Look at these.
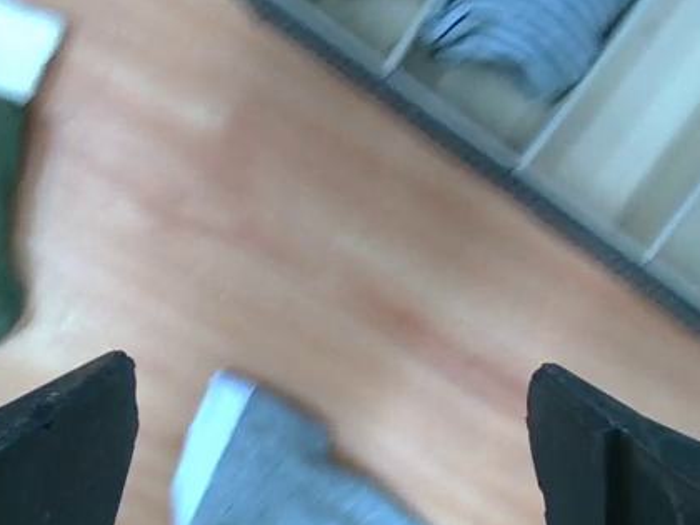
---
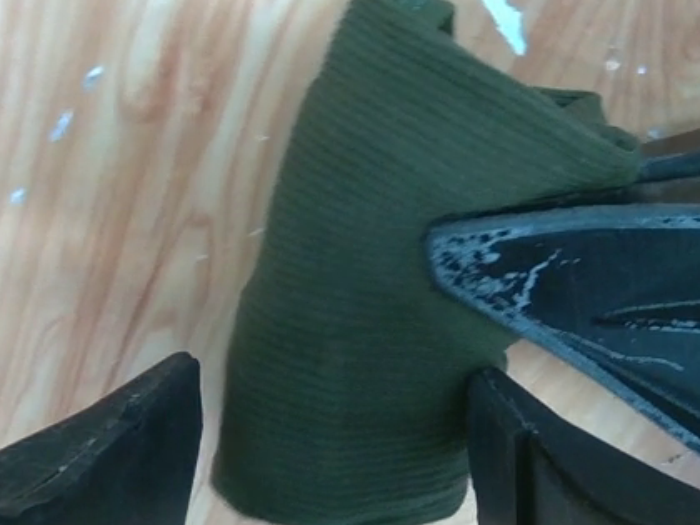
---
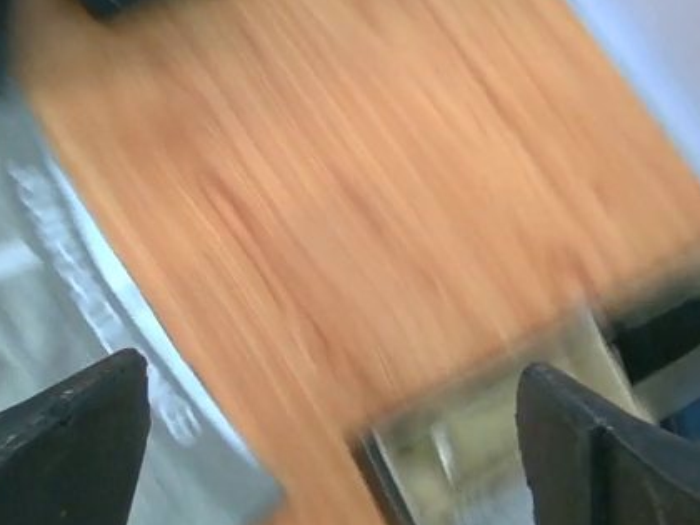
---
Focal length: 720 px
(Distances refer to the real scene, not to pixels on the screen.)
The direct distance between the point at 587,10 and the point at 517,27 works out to 7.0 centimetres.
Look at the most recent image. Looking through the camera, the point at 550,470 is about 11.2 centimetres away.
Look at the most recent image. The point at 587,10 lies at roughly 60.0 centimetres from the camera.
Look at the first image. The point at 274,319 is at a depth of 31.3 centimetres.
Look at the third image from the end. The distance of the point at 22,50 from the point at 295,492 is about 21.6 centimetres.
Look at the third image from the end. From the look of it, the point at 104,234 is 31.1 centimetres from the camera.
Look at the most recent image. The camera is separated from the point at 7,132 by 46.1 centimetres.
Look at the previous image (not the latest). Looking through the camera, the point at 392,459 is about 14.9 centimetres away.
